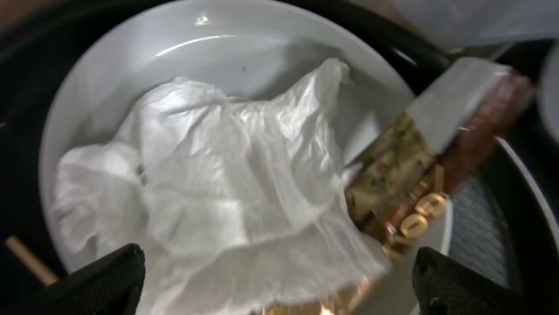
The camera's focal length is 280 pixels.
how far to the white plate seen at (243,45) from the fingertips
95mm
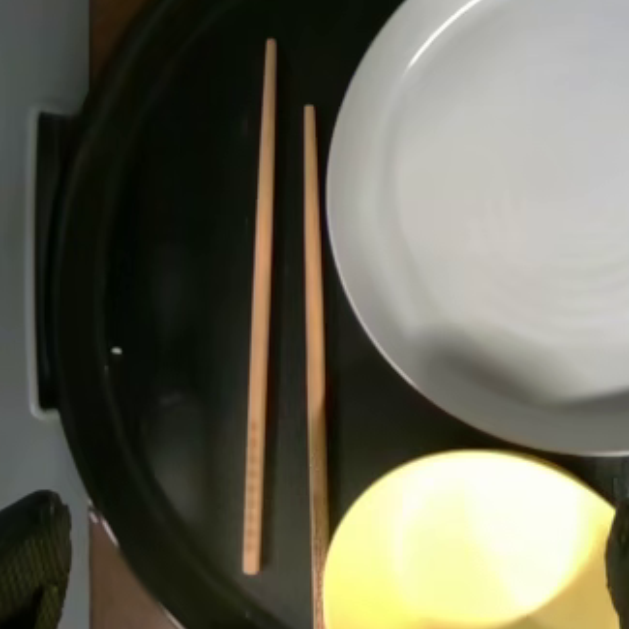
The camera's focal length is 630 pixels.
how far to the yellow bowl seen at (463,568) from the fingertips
186mm
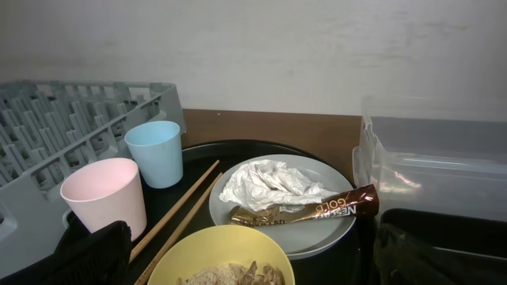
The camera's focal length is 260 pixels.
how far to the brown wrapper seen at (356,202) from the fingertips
212mm
